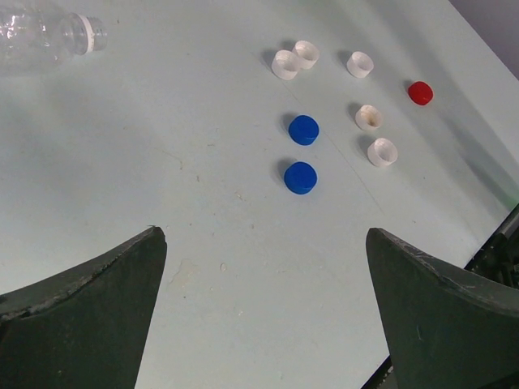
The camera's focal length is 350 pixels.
Q1. Which of the blue cap at <300, 177> or the white bottle cap at <381, 153> could be slid right, as the camera sees it, without getting any closer to the other?
A1. The white bottle cap.

Q2. If I flick the white bottle cap at <381, 153> sideways toward whichever left-or-right border of the image is farthest, does it go right or left?
A2. Left.

